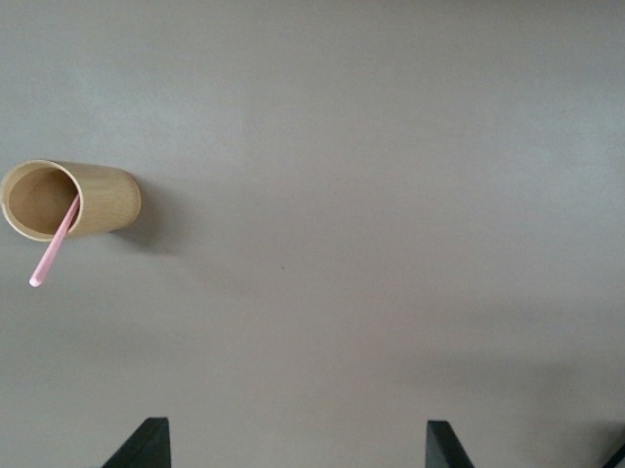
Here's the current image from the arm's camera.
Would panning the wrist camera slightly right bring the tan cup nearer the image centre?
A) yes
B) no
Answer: B
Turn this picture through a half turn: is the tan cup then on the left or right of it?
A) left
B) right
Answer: B
